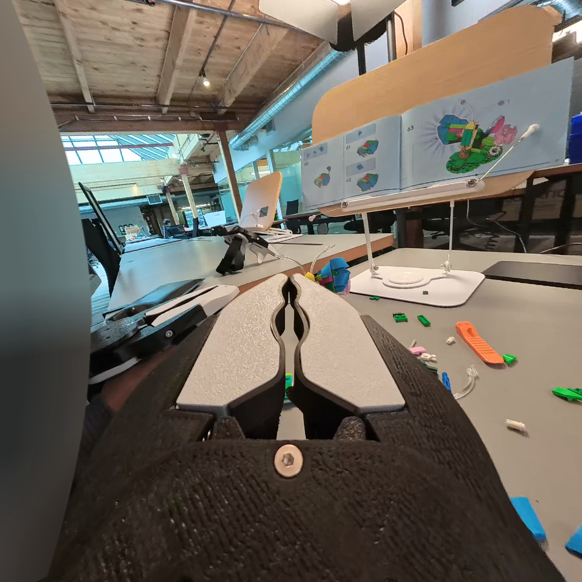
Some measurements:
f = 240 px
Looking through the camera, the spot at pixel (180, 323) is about 204 mm away.
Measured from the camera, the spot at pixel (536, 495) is 144 mm away.
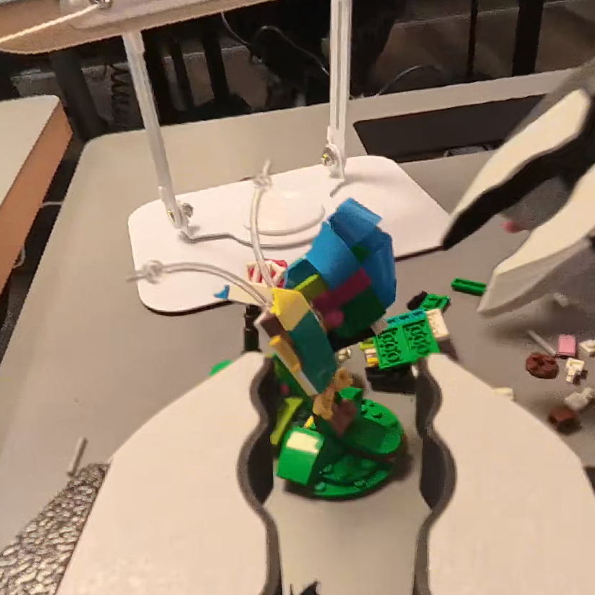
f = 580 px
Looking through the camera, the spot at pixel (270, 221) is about 450 mm away.
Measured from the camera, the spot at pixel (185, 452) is 95 mm away.
